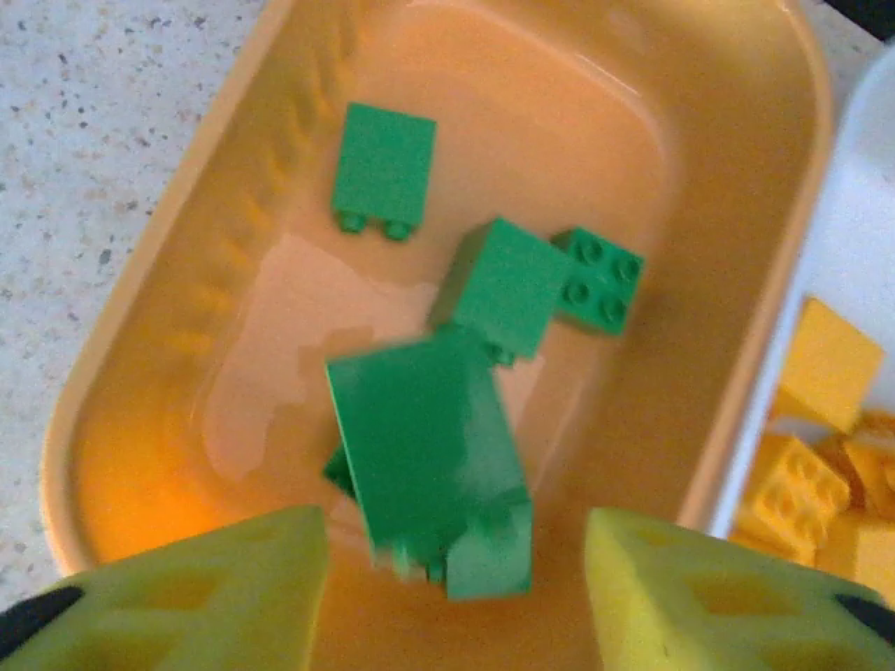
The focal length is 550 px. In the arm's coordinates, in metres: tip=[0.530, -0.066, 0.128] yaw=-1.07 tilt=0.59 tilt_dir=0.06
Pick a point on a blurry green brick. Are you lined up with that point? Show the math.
Blurry green brick: at (425, 469)
Going straight down, the gripper lands at: (396, 468)
Offset right in the image: about 0.008 m
Offset up in the image: about 0.000 m
Image right, in the arm's axes = (cos(yaw), sin(yaw)) = (cos(-1.07), sin(-1.07)) = (0.480, -0.877)
Image up, in the arm's axes = (-sin(yaw), cos(yaw)) = (0.877, 0.480)
Move = offset right * image right + offset up * image up = 0.008 * (0.480, -0.877) + 0.000 * (0.877, 0.480) = (0.004, -0.007) m
Target = tip + move = (0.530, -0.066) + (0.004, -0.007) = (0.534, -0.073) m
Distance to move = sqrt(0.004^2 + (-0.007)^2) = 0.008 m
Lined up (within 0.02 m)? 0.008 < 0.02, so yes
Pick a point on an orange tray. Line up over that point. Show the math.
Orange tray: at (126, 364)
Going straight down, the gripper lands at: (396, 468)
Offset right in the image: about -0.068 m
Offset up in the image: about 0.029 m
Image right, in the arm's axes = (cos(yaw), sin(yaw)) = (cos(-1.07), sin(-1.07)) = (0.480, -0.877)
Image up, in the arm's axes = (-sin(yaw), cos(yaw)) = (0.877, 0.480)
Move = offset right * image right + offset up * image up = -0.068 * (0.480, -0.877) + 0.029 * (0.877, 0.480) = (-0.007, 0.074) m
Target = tip + move = (0.530, -0.066) + (-0.007, 0.074) = (0.523, 0.008) m
Distance to move = sqrt((-0.007)^2 + 0.074^2) = 0.074 m
Lined up already (within 0.02 m)? 0.074 >= 0.02, so no
